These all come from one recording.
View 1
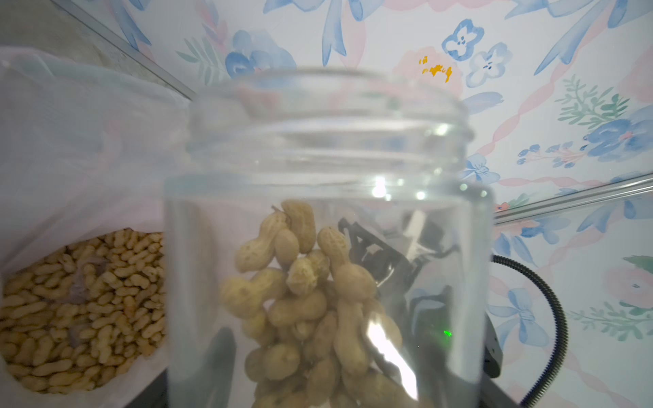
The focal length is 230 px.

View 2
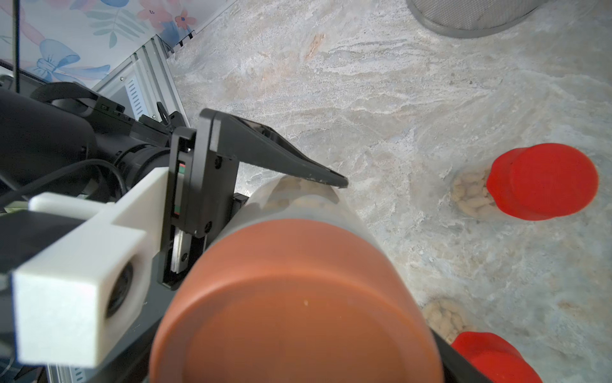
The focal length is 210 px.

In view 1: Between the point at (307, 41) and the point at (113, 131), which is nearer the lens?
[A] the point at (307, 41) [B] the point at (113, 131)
[B] the point at (113, 131)
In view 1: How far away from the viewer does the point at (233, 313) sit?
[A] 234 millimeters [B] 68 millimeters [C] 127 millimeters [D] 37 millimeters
[B] 68 millimeters
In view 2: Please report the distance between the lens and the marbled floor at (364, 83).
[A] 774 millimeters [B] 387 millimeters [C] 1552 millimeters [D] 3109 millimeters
[B] 387 millimeters
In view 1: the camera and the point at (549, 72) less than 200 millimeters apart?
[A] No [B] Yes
[A] No
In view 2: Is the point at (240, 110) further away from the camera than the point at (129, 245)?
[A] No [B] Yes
[B] Yes
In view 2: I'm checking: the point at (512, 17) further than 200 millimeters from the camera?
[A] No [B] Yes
[B] Yes
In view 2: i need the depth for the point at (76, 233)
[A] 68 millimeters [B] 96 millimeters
[A] 68 millimeters
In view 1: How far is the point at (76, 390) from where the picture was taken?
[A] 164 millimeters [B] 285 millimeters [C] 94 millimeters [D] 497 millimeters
[B] 285 millimeters
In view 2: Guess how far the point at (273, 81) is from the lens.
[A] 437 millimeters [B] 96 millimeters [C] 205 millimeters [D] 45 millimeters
[A] 437 millimeters
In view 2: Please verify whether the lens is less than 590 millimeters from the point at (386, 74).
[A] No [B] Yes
[B] Yes
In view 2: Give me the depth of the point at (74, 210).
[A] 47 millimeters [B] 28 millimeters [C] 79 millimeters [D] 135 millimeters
[C] 79 millimeters
